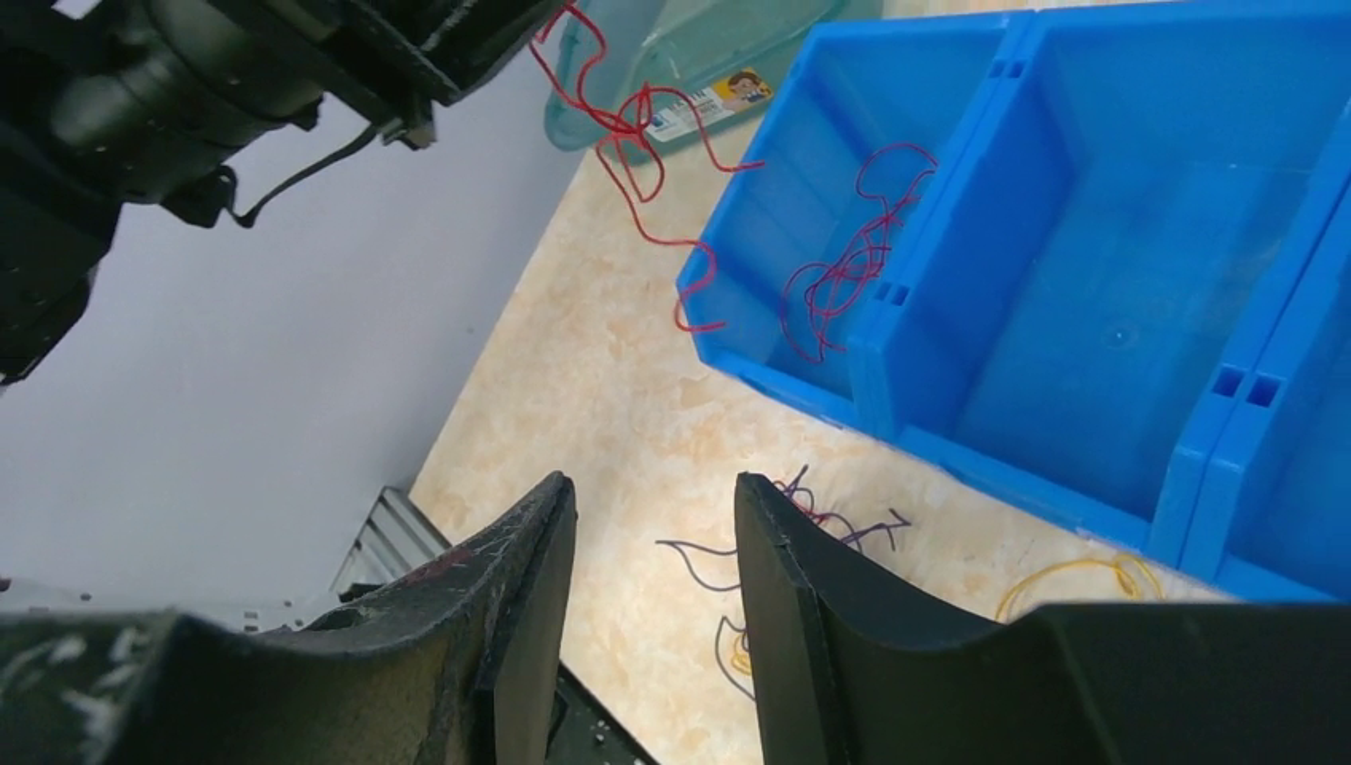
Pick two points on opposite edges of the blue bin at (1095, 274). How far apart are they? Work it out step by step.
Real size ≈ 15.6 cm
Edge pixels: (960, 156), (1287, 301)
Apparent size = sqrt((1287 - 960)^2 + (301 - 156)^2) = 358 px
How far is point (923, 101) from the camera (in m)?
0.466
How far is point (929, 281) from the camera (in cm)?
35.5
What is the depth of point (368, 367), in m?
0.761
